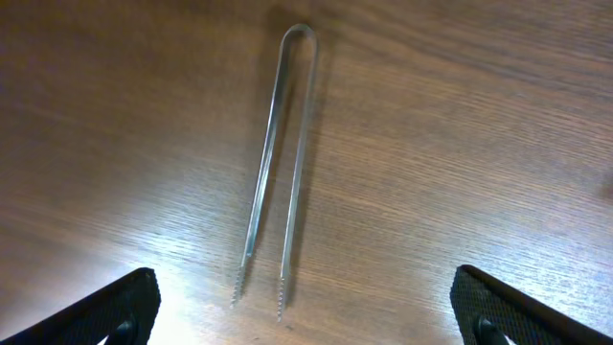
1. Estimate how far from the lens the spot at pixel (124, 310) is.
approx. 3.1 in
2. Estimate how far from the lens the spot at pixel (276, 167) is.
approx. 9.1 in
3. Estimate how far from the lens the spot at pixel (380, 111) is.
approx. 8.2 in
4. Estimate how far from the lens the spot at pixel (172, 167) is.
approx. 9.6 in
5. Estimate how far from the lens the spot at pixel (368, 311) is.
approx. 10.2 in
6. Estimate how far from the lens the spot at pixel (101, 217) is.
approx. 10.6 in
